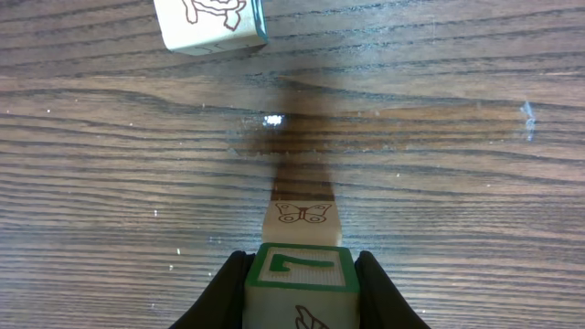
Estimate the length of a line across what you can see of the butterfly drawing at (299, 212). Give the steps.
Real size ≈ 1.8 cm
Edges: (280, 212), (324, 212)
Size in pixels = 324 - 280 = 44 px
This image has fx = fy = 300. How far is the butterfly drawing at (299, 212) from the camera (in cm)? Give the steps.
Depth = focal length · real size / size in pixels = 300 · 1.8 / 44 = 12.3 cm
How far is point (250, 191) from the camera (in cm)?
13.9
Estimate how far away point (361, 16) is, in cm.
11.7
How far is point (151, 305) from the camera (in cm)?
15.9
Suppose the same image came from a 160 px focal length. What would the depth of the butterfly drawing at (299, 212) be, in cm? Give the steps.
Depth = focal length · real size / size in pixels = 160 · 1.8 / 44 = 6.5 cm
